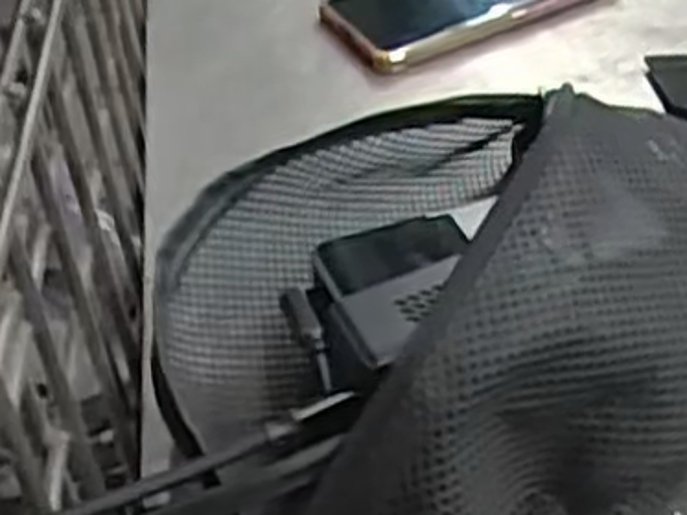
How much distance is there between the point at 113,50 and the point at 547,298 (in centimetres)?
29.6

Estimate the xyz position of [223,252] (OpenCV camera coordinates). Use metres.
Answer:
(-0.046, -0.002, 0.464)

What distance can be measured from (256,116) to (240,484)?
300 mm

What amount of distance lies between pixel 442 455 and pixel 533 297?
0.183 feet

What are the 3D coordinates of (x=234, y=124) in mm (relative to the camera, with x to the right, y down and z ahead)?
(-57, -71, 630)

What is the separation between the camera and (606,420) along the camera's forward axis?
1.195ft

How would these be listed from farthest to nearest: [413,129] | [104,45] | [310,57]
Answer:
[310,57] → [104,45] → [413,129]

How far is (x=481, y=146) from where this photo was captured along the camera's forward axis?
1.697 ft

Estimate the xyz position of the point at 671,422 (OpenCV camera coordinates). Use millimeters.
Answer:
(105, 53, 372)

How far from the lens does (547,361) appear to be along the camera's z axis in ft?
1.158

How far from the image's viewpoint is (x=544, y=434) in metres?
0.360

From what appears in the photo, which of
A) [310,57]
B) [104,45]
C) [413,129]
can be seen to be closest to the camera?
[413,129]

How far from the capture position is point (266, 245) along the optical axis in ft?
1.586

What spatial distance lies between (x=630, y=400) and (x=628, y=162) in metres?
0.099

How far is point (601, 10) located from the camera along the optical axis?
65.6 cm

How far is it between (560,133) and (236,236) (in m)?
0.143

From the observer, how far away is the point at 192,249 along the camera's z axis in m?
0.447

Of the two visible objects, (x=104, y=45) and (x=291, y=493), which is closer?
(x=291, y=493)

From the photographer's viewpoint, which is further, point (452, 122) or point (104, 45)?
point (104, 45)

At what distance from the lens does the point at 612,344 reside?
36.3 cm

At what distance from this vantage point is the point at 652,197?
1.349ft
